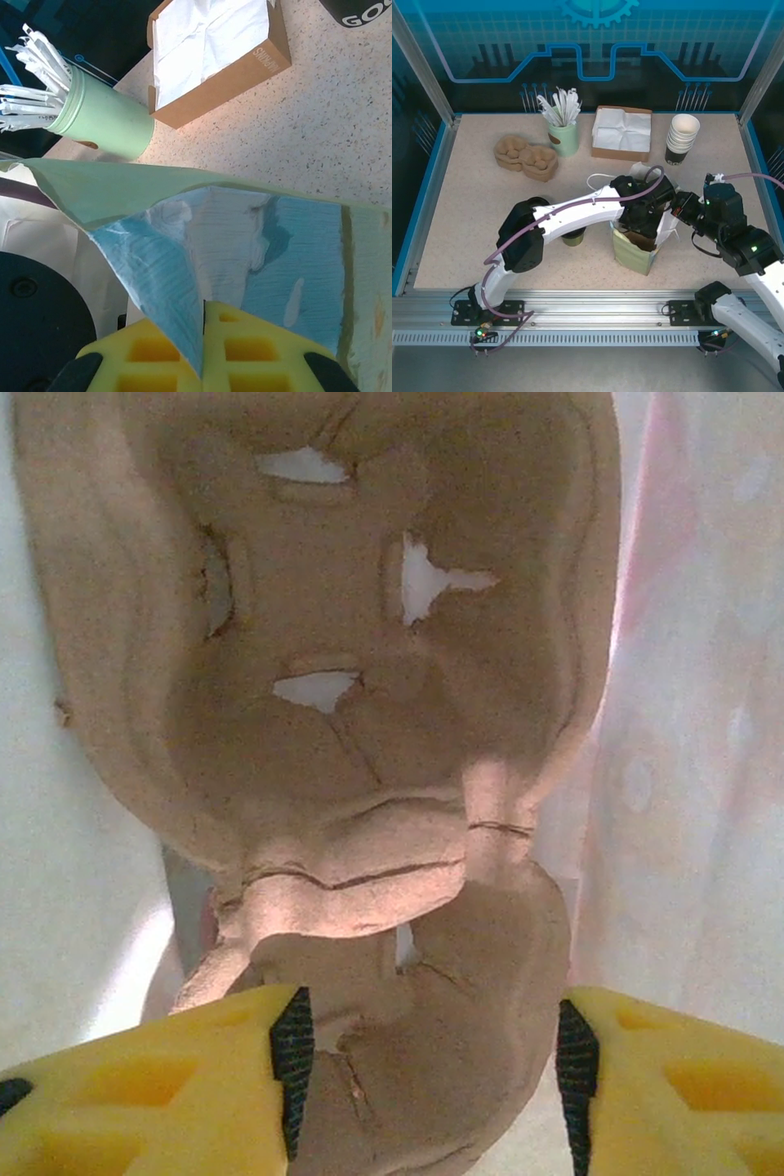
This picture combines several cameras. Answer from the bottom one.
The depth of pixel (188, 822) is 12.2 cm.
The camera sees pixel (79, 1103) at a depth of 6.2 cm.
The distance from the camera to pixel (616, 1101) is 6.5 cm.
